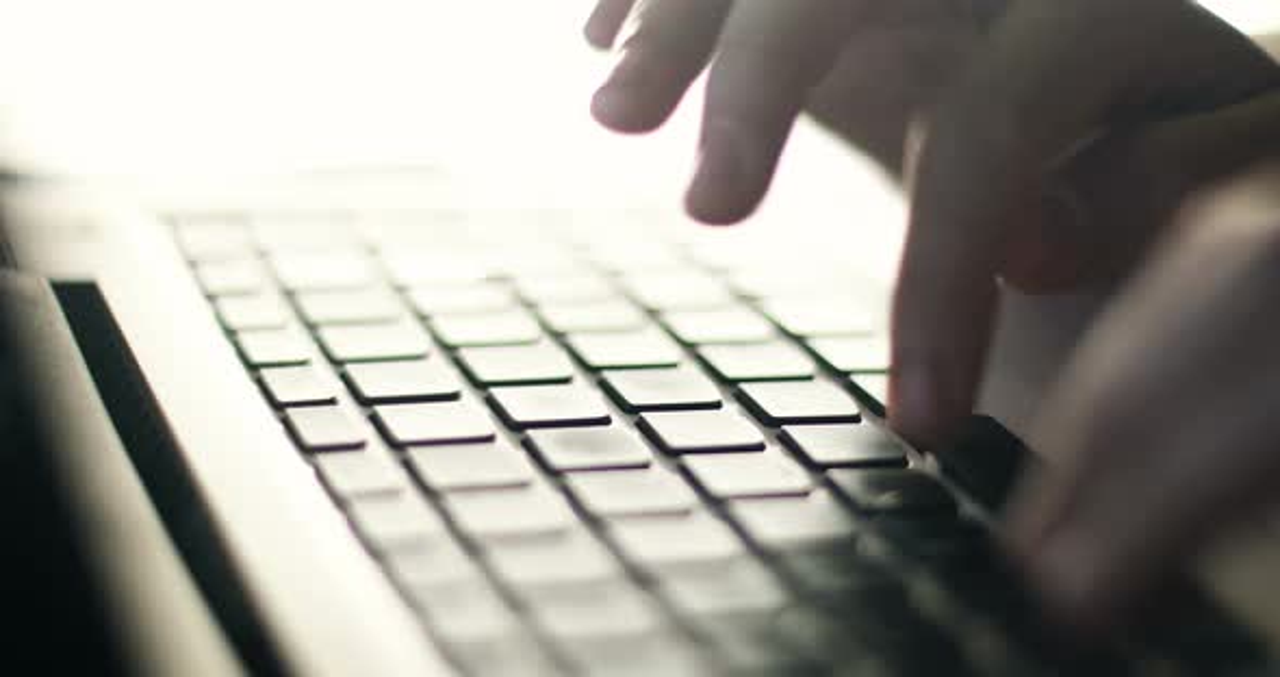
1. What is the length of the keyboard key at (593, 610) at its widest or tallest, whichever is longer (cm)?
1.5 centimeters.
